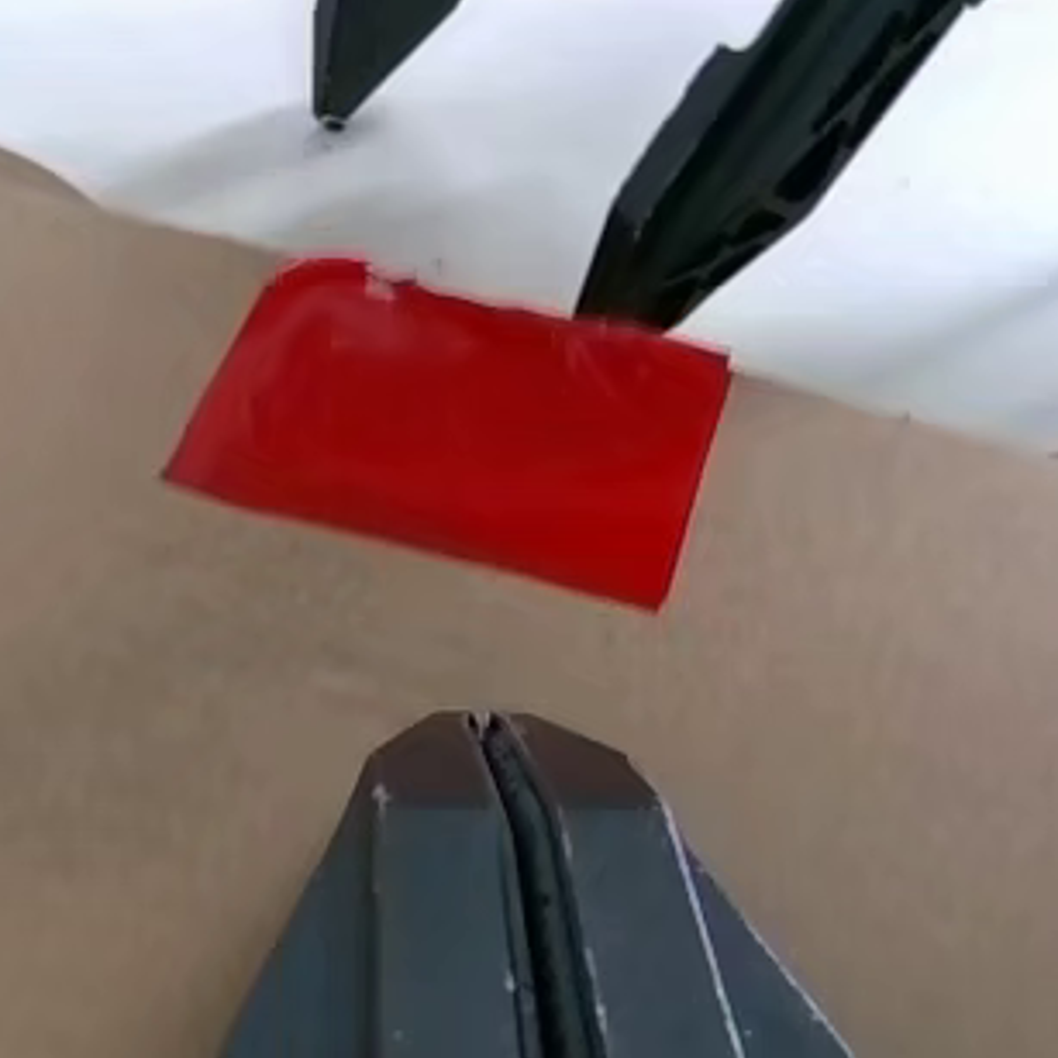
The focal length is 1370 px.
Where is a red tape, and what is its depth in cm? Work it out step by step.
Position in the image: (398, 411)
Endpoints: (221, 363), (699, 482)
Size in the image = √((699 − 221)² + (482 − 363)²) = 493 px
Actual size ≈ 4.7 cm
Distance from the camera = focal length × actual size / size in the image = 1370 × 4.7 / 493 = 13.1 cm
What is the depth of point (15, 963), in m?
0.093
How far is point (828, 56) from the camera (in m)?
0.171
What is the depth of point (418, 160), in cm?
24.7
